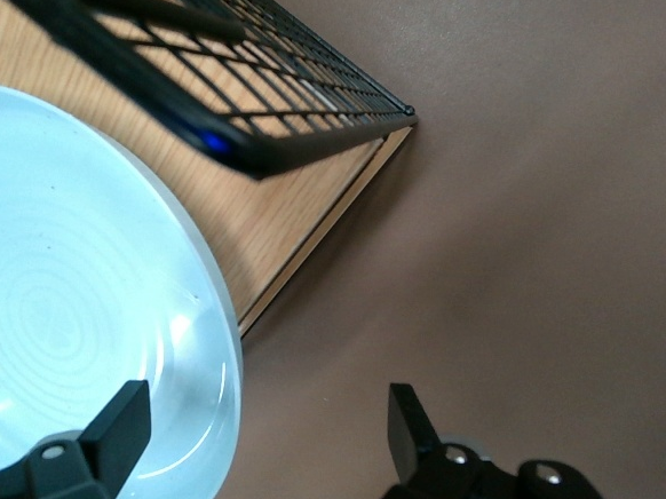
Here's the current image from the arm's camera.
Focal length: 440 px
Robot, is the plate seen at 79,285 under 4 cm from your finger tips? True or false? False
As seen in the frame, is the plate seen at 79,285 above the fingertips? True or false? True
